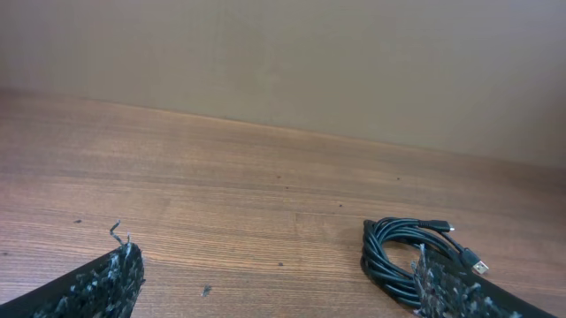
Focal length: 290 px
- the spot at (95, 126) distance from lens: 482 millimeters
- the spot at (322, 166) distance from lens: 514 millimeters
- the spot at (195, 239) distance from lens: 316 millimeters
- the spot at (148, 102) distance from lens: 588 millimeters
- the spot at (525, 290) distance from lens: 346 millimeters
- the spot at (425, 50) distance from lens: 571 millimeters
